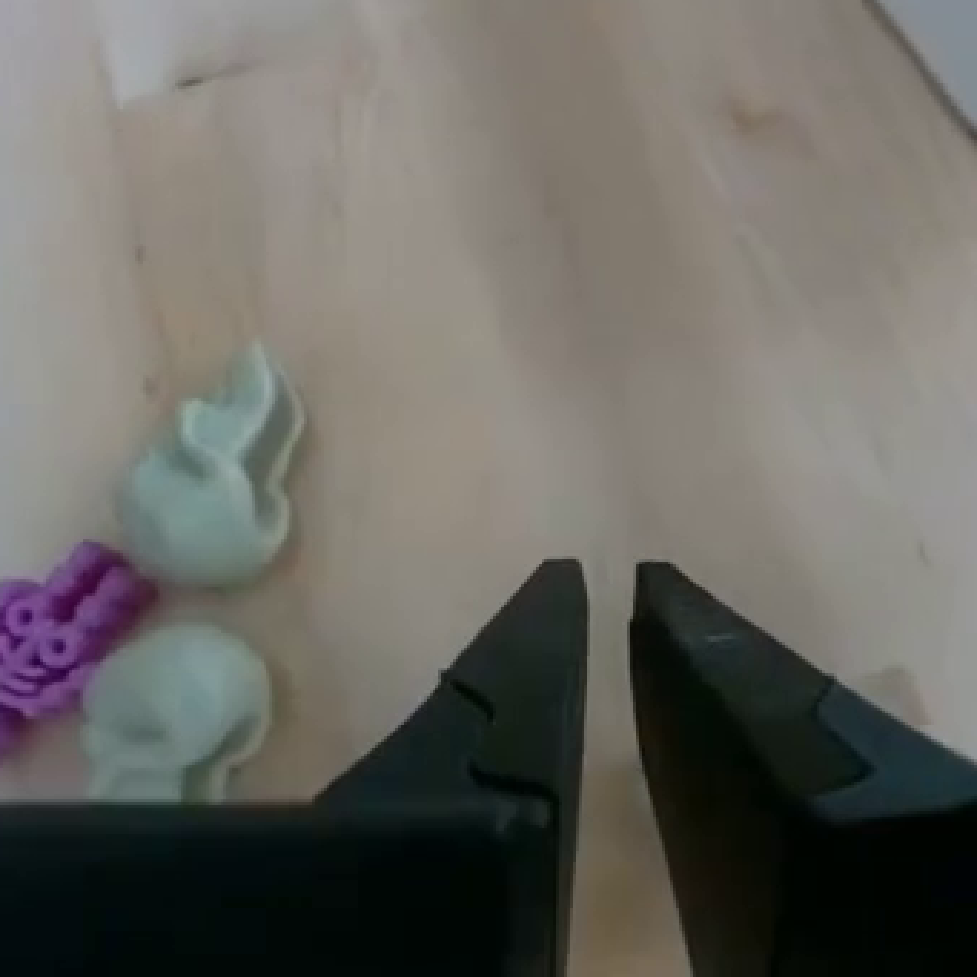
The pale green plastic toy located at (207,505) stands 1.6 cm high.
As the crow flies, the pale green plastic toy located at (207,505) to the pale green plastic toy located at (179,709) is 2.6 cm.
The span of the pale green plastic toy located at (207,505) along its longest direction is 3.0 cm.
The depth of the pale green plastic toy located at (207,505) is 12.0 cm.
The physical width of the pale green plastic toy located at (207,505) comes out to 1.9 cm.
